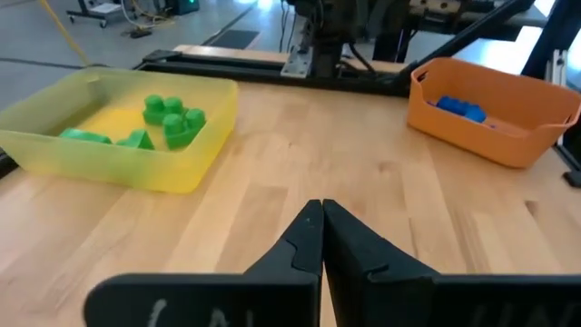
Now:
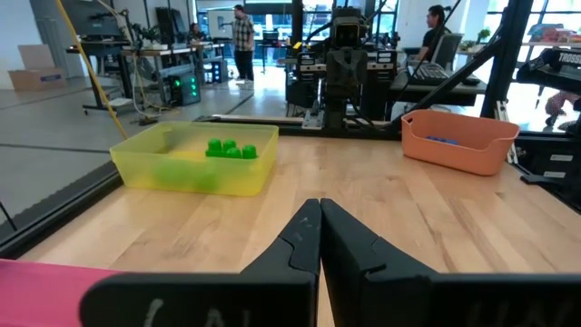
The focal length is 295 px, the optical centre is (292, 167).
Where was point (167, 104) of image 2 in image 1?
[161, 11]
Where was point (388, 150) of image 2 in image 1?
[389, 113]
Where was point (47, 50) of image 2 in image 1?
out of view
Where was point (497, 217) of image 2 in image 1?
[518, 250]
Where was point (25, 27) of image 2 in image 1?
out of view
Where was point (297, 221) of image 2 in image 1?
on the gripper
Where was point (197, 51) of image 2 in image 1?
out of view
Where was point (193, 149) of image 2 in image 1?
[129, 108]
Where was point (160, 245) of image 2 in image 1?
[34, 284]
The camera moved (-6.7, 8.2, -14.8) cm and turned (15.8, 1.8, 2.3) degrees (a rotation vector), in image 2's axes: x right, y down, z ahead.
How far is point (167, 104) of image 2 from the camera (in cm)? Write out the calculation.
Same point in image 1: (161, 11)
Lens distortion: small
With the camera's turn undone = (161, 11) rotated by (-15.8, -1.8, -2.3) degrees = (159, 107)
Shift in x = 159 - 167 = -8 px, too small to triangulate
Depth by eye ~ 456.0 cm
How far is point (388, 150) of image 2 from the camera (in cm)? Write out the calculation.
Same point in image 1: (389, 113)
Lens distortion: small
With the camera's turn undone = (389, 113) rotated by (-15.8, -1.8, -2.3) degrees = (377, 192)
Shift in y = 192 - 150 = 42 px
Pixels from centre = 192 - 167 = 25 px
Depth = (focal length * move down - pixels from centre * move ahead) / shift = (295 * 8.2 - 25 * (-14.8)) / 42 = (2419 - (-370)) / 42 = 2789 / 42 = 66.4 cm
